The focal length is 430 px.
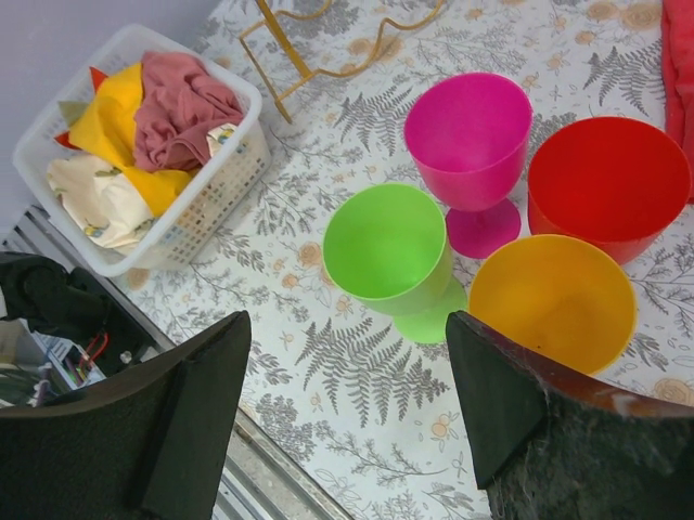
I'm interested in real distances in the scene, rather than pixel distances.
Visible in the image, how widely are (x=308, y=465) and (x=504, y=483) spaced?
34.9 cm

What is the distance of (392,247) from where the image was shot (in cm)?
34.9

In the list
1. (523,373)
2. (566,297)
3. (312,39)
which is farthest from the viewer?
(312,39)

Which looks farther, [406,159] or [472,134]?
[406,159]

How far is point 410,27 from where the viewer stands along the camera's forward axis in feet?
1.83

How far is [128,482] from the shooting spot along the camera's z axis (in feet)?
0.23

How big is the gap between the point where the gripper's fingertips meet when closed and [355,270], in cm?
17.2

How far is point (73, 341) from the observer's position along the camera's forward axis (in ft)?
1.75

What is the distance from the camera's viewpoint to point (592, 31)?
1.529 feet

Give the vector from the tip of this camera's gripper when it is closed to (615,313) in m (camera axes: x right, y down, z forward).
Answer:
(0.145, 0.008, 0.080)

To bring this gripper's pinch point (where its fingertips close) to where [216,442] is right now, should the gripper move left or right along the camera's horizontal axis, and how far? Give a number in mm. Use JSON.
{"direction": "left", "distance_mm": 35}

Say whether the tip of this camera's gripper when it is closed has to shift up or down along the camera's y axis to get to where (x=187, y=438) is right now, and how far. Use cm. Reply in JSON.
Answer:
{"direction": "down", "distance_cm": 1.9}

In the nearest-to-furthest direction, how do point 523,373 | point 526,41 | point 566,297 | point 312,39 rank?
point 523,373
point 566,297
point 526,41
point 312,39

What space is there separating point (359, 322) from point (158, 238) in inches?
8.93

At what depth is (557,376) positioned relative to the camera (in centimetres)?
8.6

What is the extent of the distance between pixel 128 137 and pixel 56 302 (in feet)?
0.71

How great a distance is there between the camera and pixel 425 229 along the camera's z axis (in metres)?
0.32

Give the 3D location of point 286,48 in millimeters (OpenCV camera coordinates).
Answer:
(-83, -283, 549)

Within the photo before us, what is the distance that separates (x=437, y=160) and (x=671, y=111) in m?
0.24

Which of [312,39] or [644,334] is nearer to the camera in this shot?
[644,334]

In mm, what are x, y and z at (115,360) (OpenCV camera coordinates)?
(-291, 118, 520)

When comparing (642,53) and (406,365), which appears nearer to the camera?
(406,365)

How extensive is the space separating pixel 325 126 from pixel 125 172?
24.7cm

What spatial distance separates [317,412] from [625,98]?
44.4 centimetres

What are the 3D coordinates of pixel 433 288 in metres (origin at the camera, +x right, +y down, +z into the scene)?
(0.054, 0.015, 0.277)

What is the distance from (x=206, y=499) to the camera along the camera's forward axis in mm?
104

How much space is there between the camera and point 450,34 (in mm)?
535
